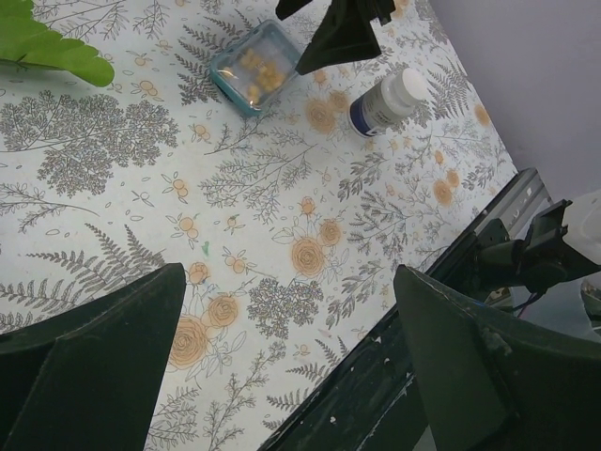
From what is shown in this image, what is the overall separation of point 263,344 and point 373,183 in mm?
238

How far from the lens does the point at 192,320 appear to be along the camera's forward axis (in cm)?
30.7

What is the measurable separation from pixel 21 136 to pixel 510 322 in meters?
0.33

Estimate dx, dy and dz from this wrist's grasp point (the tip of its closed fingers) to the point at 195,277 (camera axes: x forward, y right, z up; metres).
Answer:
(0.167, -0.082, -0.024)

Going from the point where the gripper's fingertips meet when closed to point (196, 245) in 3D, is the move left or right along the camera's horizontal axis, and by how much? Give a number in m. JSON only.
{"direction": "left", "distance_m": 0.083}

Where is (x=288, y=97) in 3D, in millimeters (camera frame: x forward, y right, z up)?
(418, -5, 149)

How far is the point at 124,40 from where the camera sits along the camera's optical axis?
33.0 centimetres

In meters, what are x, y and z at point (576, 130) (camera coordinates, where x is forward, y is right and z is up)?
(0.616, 0.479, 0.167)

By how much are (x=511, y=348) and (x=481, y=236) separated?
0.53 m

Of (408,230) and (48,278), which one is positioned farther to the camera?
(408,230)

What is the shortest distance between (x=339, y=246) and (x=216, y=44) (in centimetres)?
25.0

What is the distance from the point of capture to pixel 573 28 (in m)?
0.55

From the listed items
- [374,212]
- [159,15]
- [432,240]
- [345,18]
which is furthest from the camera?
[432,240]

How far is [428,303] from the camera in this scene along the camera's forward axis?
113 millimetres

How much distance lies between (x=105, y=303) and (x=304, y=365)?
0.28 m

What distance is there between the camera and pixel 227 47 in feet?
1.27

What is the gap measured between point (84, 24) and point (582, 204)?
525 mm

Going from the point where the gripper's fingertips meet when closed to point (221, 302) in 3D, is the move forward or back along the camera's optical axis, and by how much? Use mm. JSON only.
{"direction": "forward", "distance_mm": 174}

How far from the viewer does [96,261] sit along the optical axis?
280mm

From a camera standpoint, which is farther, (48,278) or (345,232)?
(345,232)

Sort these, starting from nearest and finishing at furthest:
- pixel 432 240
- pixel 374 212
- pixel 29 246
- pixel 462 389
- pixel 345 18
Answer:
1. pixel 462 389
2. pixel 29 246
3. pixel 345 18
4. pixel 374 212
5. pixel 432 240

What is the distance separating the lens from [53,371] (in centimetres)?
6.9

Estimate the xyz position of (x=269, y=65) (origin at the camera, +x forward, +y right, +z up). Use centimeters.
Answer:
(39.8, -2.5, 17.7)

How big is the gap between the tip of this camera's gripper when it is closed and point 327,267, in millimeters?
246

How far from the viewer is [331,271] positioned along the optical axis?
39.3cm

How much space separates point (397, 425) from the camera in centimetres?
39.1

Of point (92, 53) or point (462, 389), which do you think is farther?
point (92, 53)
